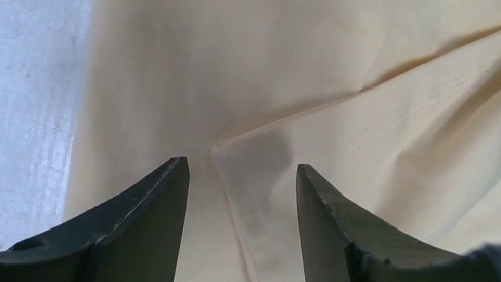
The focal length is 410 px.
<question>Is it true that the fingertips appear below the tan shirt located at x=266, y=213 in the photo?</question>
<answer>No.</answer>
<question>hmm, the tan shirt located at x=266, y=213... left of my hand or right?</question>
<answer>Right.</answer>
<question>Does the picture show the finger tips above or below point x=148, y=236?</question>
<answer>Above.</answer>
